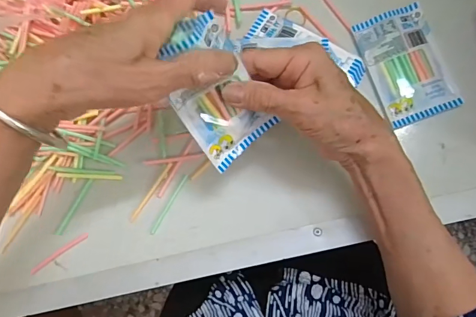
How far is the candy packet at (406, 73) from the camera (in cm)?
36.4
